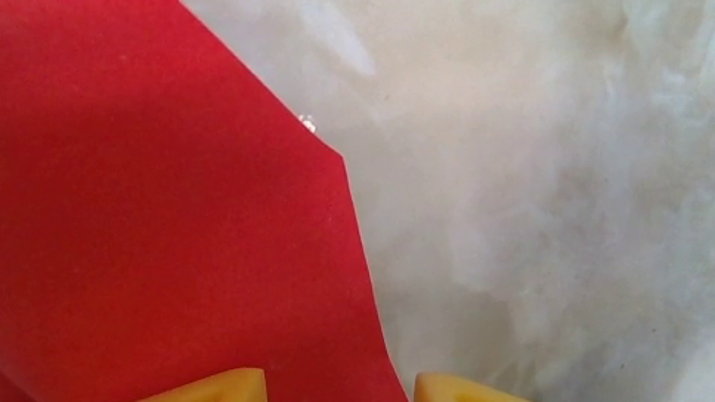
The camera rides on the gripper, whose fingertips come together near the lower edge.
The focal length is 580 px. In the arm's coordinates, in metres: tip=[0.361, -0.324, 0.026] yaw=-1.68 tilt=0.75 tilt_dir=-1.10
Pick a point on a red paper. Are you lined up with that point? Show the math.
Red paper: at (101, 203)
Spot straight below the gripper: (310, 380)
Offset right in the picture ≈ -0.034 m
Offset up in the picture ≈ 0.033 m
Picture right, in the arm's axes = (cos(yaw), sin(yaw)) = (cos(-1.68), sin(-1.68)) = (-0.109, -0.994)
Picture up, in the arm's axes = (-sin(yaw), cos(yaw)) = (0.994, -0.109)
Move = offset right × picture right + offset up × picture up = -0.034 × (-0.109, -0.994) + 0.033 × (0.994, -0.109) = (0.037, 0.030) m
Goal = tip + move = (0.361, -0.324) + (0.037, 0.030) = (0.398, -0.294) m
Distance to move = √(0.037² + 0.030²) = 0.048 m
Lined up (within 0.02 m)? 0.048 ≥ 0.02, so no
